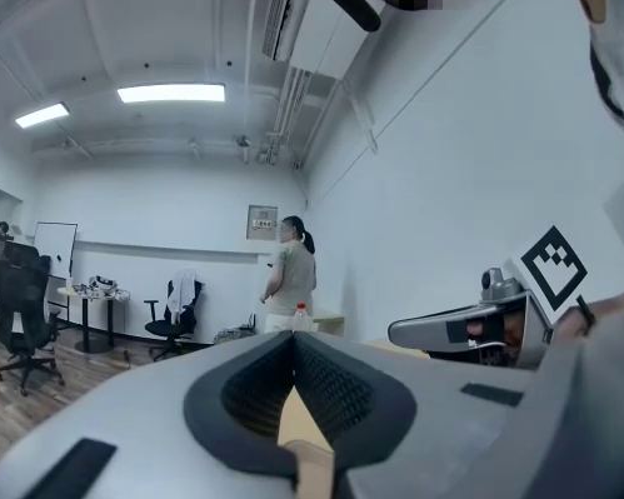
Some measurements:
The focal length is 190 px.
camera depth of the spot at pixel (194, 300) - 7.2 ft.
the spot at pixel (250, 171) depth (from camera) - 9.4 ft.
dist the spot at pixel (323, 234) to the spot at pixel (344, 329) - 3.7 ft.
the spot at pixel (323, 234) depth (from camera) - 7.6 ft.
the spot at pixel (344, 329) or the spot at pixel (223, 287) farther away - The spot at pixel (223, 287).
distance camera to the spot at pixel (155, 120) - 6.2 ft.
